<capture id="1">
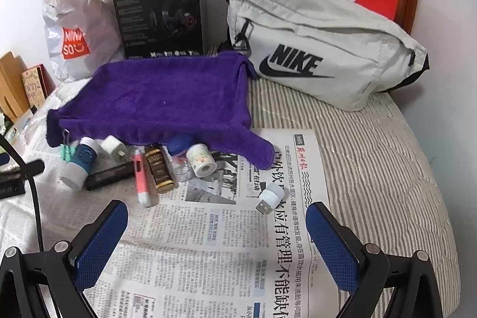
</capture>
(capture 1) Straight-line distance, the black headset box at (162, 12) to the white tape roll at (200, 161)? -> roughly 36.3 cm
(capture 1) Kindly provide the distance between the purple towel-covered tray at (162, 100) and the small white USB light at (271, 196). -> roughly 25.5 cm
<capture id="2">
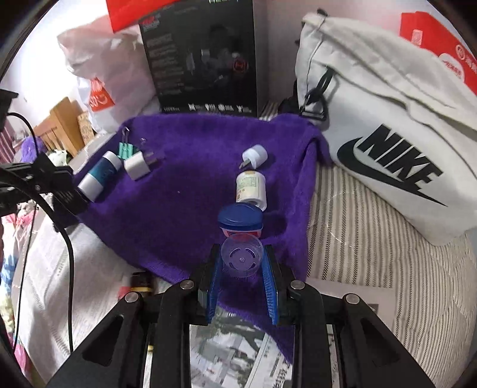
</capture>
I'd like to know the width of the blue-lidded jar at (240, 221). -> roughly 2.4 cm
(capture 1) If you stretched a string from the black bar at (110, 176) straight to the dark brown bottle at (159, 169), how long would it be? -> roughly 7.1 cm
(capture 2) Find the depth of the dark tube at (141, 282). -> roughly 13.9 cm
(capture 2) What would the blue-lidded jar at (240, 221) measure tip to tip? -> roughly 3.5 cm
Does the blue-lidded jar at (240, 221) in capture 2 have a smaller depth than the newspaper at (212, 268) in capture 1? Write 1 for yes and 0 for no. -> 1
